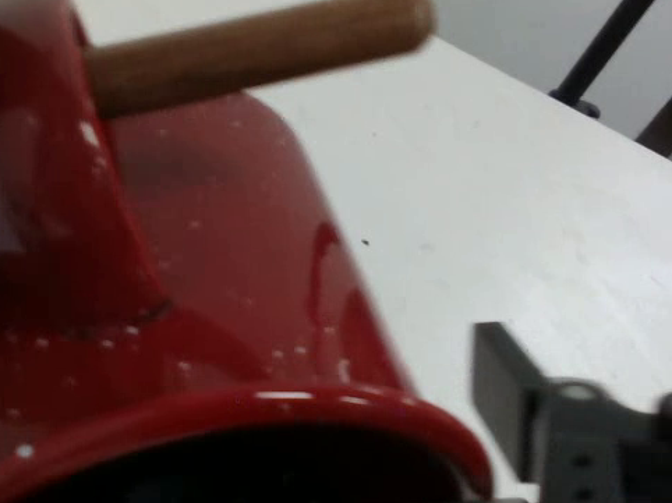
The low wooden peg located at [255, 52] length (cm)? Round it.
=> Best guess, 5 cm.
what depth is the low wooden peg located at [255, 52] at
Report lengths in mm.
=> It's 110 mm away.
